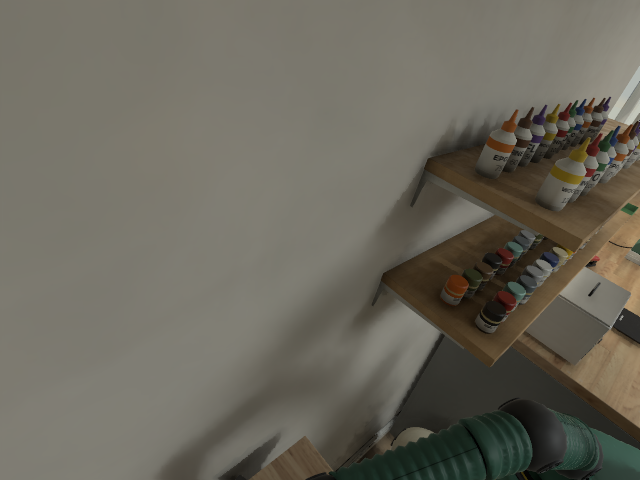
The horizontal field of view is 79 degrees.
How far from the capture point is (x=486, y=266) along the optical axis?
2.433ft

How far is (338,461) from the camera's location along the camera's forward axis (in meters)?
1.49

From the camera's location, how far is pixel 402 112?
49.0 cm

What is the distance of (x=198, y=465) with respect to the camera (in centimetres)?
66.2

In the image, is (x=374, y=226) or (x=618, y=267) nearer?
(x=374, y=226)

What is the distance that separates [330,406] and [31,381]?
78.5cm

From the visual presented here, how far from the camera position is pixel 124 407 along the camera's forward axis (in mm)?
443

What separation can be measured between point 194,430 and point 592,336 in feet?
3.62

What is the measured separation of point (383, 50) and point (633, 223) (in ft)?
8.18

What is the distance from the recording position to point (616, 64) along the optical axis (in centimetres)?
103.6

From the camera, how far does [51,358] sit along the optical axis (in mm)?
338

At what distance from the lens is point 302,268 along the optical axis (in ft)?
1.76

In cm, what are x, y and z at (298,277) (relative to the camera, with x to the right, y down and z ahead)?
(-3.0, 5.3, 54.2)

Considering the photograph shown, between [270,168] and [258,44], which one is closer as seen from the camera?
[258,44]

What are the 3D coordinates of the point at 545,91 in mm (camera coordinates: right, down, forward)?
(461, -304, 790)

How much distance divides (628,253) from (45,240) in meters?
2.24

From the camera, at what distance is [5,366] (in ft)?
1.03

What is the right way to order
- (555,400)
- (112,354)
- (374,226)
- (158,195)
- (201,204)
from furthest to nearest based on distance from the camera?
(555,400) → (374,226) → (112,354) → (201,204) → (158,195)

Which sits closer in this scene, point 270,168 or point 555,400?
point 270,168

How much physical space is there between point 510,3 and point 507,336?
51.0 centimetres

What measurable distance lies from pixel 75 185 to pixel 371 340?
2.532ft

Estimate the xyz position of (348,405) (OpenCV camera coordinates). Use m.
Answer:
(0.083, 0.481, 1.122)

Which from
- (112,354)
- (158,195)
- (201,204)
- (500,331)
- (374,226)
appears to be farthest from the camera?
(500,331)
